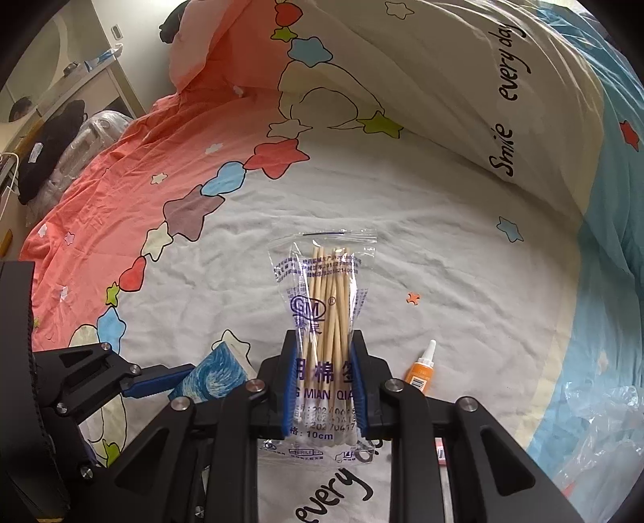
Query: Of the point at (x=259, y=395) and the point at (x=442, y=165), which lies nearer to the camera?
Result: the point at (x=259, y=395)
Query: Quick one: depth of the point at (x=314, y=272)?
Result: 12.4 cm
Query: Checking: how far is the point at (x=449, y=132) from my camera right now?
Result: 22.9 cm
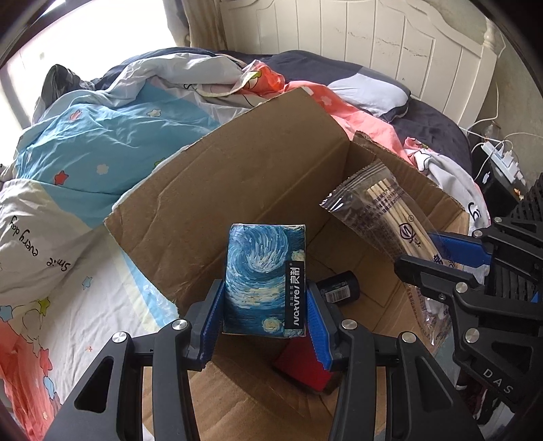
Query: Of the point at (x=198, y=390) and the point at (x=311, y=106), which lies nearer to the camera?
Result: the point at (x=198, y=390)
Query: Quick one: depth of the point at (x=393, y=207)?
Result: 10.8 cm
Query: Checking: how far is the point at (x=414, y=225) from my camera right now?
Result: 10.3 cm
